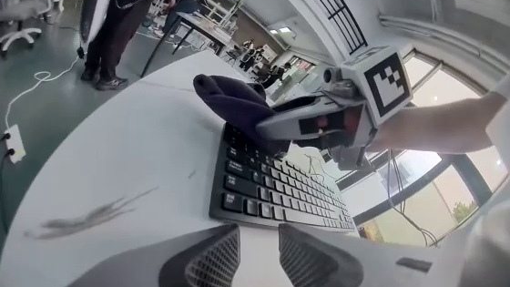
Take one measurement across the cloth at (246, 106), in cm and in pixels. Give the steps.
True span ≈ 5.1 cm
Endpoints: (232, 125), (257, 93)
Span in the image = √((257 - 232)² + (125 - 93)²) = 41 px
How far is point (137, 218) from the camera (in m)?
0.071
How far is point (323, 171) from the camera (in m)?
0.504
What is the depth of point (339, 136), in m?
0.157
